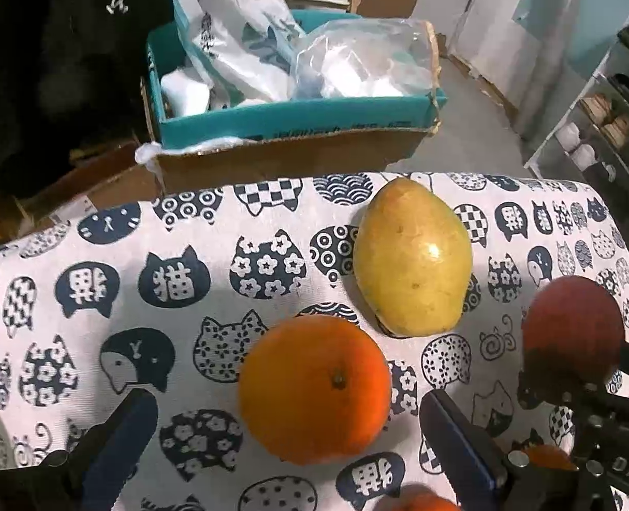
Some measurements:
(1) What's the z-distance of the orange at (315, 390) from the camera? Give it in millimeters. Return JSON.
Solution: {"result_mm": 104}
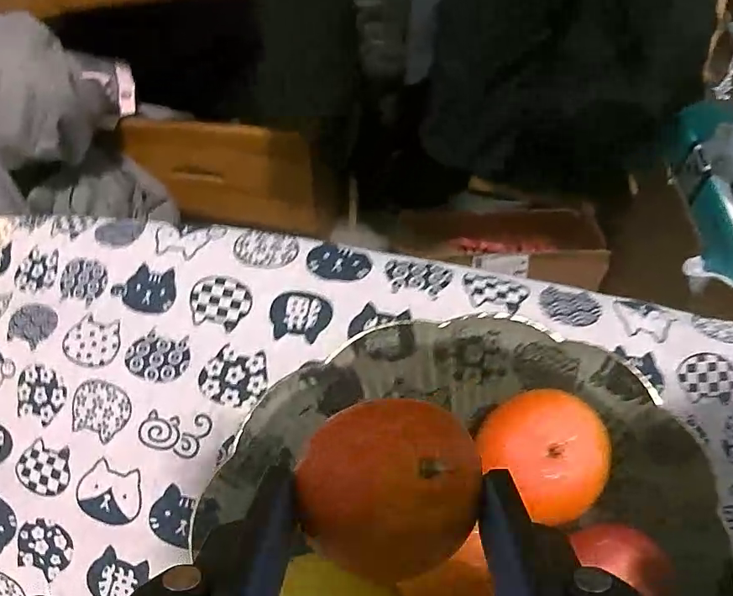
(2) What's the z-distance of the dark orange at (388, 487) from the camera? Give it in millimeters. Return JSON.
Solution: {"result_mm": 98}
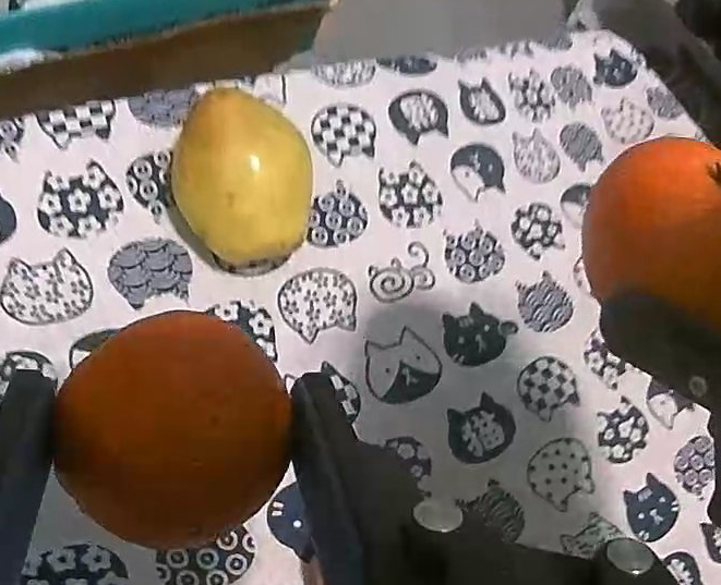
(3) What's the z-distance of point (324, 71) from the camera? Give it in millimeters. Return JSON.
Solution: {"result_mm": 379}
